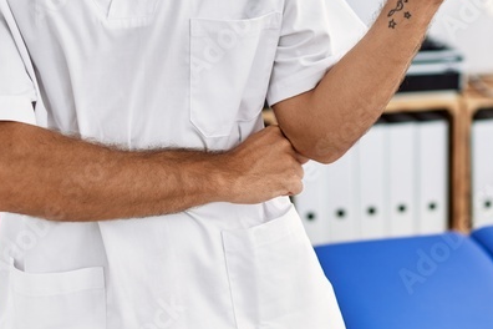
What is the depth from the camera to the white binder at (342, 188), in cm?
294.7
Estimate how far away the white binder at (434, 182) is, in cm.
299.8
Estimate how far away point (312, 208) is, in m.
2.932
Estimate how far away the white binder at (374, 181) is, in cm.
295.1
